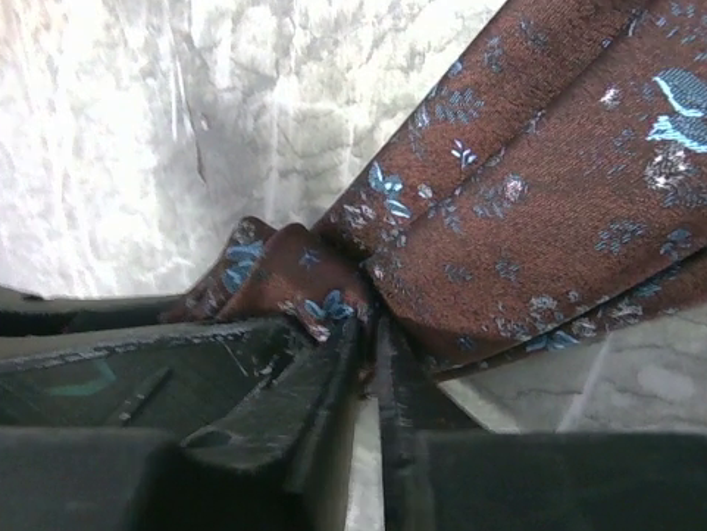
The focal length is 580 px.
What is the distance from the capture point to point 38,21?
25.7cm

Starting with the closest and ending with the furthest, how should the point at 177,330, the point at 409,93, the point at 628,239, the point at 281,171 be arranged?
1. the point at 628,239
2. the point at 409,93
3. the point at 177,330
4. the point at 281,171

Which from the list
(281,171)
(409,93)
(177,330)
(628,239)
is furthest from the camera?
(281,171)

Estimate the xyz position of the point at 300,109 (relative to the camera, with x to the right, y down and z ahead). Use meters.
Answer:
(-0.014, -0.041, 0.152)

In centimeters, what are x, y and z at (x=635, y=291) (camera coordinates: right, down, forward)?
(5.0, 0.5, 9.9)

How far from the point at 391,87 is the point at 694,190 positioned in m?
0.068

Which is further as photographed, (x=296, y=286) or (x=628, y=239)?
(x=296, y=286)

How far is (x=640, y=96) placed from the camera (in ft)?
0.276

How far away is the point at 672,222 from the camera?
0.284ft

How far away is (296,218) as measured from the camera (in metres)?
0.171

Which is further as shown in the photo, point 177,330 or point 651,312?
point 177,330

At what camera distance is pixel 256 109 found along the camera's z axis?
0.546ft

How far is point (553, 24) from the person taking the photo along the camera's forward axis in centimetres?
9.2

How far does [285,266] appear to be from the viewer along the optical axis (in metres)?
0.141

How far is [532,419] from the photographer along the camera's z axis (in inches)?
5.18

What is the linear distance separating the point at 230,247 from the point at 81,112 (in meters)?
0.152

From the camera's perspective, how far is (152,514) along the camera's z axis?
1.81 inches

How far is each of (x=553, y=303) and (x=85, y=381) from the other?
0.364 ft

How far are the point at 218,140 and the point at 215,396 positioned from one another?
0.271ft

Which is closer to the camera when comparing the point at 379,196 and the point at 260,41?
the point at 379,196

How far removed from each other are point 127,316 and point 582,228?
12.6cm

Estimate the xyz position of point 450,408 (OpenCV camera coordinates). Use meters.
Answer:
(0.015, 0.022, 0.089)

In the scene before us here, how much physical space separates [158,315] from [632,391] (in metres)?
0.123
